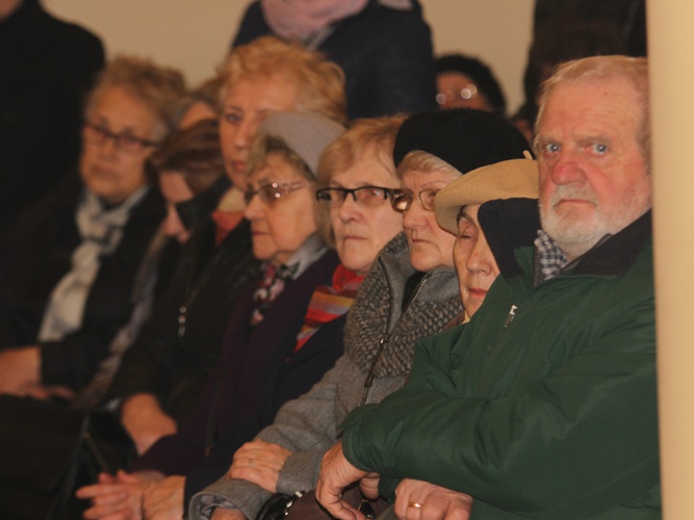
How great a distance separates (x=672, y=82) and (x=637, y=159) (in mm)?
1259

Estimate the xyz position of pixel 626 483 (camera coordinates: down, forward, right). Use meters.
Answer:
(0.38, 4.38, 0.47)

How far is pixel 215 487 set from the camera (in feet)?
21.3

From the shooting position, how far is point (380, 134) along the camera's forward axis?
6.95 metres

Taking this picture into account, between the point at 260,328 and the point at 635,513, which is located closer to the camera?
the point at 635,513

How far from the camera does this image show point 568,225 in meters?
4.87

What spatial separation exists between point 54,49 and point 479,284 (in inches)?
290

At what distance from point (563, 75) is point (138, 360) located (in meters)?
4.44

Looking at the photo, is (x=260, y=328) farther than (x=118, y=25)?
No

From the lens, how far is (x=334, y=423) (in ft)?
21.6

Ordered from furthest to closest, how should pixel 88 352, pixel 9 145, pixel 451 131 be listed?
1. pixel 9 145
2. pixel 88 352
3. pixel 451 131

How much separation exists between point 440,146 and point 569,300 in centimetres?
157

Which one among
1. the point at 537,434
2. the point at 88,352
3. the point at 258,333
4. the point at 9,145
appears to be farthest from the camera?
the point at 9,145

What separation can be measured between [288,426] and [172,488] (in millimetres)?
812

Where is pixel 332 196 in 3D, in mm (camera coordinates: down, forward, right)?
(-174, 7055, -40)

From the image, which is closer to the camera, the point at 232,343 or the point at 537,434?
the point at 537,434

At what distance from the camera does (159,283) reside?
32.7 feet

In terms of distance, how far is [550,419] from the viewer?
4.30 m

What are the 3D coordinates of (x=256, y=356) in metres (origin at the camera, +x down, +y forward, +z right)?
(0.28, 7.50, -0.26)

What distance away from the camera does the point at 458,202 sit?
18.5ft

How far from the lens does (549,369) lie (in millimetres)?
4614

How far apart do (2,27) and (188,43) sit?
176 centimetres

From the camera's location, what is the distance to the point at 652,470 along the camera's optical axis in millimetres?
4376
